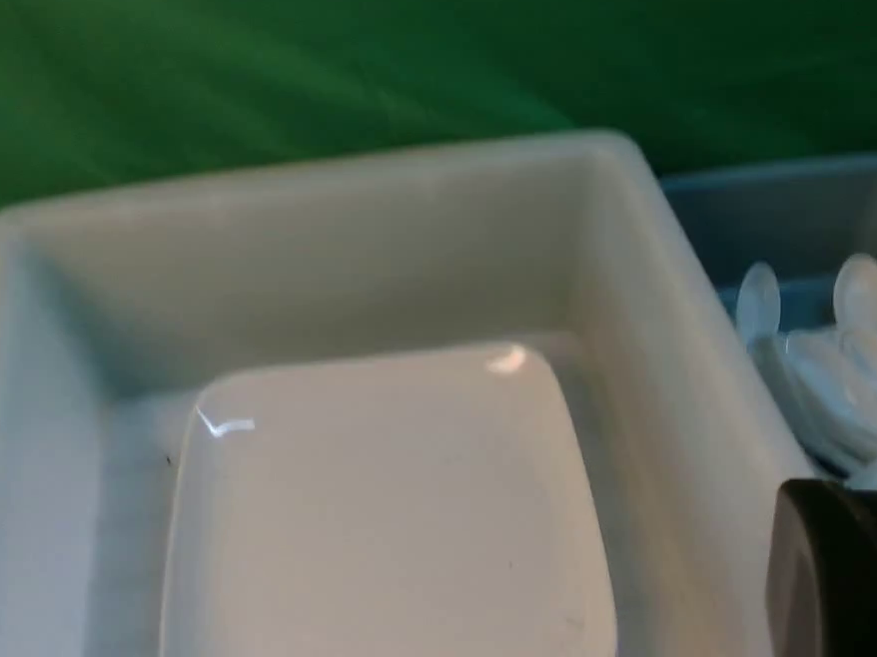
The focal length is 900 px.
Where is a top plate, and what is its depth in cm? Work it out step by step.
Position in the image: (384, 508)
Edges: (175, 499), (592, 499)
Size in the image = 592 − 175 = 417 px
Real size ≈ 24.4 cm
Distance = focal length × real size ÷ size in the image = 900 × 24.4 ÷ 417 = 52.7 cm
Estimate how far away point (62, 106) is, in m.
0.504
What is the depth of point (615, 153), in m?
0.575
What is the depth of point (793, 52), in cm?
59.1
